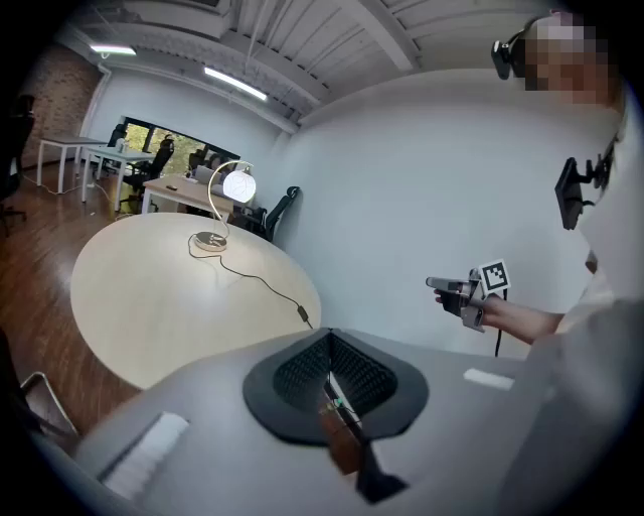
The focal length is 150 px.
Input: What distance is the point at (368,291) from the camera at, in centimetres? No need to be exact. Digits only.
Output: 89
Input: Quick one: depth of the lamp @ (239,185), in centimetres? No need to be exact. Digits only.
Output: 51
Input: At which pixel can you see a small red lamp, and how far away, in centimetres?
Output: no small red lamp visible
